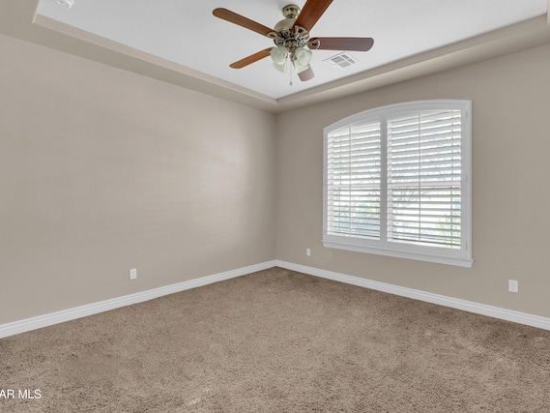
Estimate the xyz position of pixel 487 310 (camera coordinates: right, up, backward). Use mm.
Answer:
(2138, -1049, -2983)

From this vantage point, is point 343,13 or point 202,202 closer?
point 343,13

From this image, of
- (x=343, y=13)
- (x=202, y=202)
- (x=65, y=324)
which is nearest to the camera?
(x=343, y=13)

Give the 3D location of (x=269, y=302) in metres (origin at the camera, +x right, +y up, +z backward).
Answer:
(-0.06, -1.09, -3.44)

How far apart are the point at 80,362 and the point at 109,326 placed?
0.63 metres

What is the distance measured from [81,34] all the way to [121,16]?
51cm

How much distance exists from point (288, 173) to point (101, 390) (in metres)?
3.69

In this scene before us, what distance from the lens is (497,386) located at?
1.87 meters

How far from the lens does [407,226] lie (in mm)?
3506

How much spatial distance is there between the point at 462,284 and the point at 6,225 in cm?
439

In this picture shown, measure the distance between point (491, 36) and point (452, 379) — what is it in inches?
110

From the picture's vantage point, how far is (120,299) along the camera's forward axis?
11.0ft

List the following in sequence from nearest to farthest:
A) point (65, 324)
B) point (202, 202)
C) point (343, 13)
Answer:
point (343, 13) → point (65, 324) → point (202, 202)

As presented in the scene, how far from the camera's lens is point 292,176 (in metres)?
4.87

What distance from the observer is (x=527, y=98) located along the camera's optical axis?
275 centimetres

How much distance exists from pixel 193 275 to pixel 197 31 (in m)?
2.83

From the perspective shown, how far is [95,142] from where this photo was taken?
10.4ft

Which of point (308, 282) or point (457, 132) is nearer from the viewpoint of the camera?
point (457, 132)

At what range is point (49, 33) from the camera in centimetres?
260

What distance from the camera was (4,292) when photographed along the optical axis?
106 inches

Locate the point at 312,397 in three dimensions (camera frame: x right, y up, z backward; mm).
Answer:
(227, -1138, -1804)

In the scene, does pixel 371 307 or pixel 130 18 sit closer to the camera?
pixel 130 18

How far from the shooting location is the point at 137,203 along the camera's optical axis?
11.5 ft
